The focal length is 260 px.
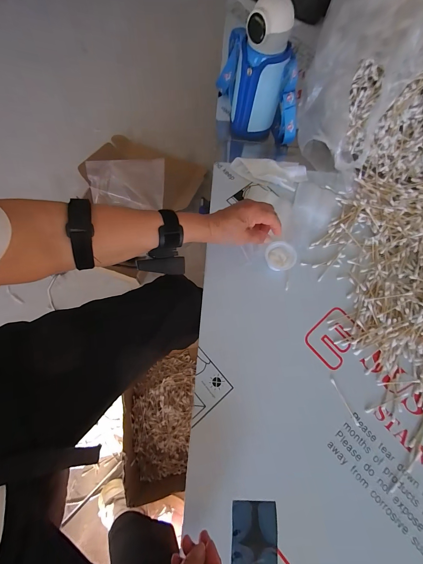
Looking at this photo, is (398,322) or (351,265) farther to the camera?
(351,265)

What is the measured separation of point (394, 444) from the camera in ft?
1.254

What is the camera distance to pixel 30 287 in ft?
2.951

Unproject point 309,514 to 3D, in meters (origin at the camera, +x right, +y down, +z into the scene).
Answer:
(0.133, 0.315, 0.350)

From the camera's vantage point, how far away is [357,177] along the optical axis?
520 mm

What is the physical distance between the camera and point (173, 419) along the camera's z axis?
709 mm

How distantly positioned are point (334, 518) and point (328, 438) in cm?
9.5

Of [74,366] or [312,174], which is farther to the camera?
[312,174]

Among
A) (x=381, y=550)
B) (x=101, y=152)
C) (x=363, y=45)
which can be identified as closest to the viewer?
(x=381, y=550)

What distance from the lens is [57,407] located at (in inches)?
14.09

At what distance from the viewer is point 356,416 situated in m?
0.393

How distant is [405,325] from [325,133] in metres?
0.355

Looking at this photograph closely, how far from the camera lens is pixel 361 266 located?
0.472m

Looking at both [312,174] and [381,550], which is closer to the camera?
[381,550]

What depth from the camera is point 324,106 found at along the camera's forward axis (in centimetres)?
46.8

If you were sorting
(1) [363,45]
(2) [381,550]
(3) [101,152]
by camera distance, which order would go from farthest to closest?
(3) [101,152] > (1) [363,45] > (2) [381,550]

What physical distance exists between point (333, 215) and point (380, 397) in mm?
328

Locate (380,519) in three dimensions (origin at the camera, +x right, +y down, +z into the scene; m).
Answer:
(0.230, 0.324, 0.351)

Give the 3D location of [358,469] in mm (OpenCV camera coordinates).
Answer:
(211, 269, 370)

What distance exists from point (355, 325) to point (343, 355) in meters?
0.055

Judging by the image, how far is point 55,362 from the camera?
0.381 meters

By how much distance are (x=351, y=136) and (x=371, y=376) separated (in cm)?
43.4

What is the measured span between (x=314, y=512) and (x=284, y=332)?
24.3cm
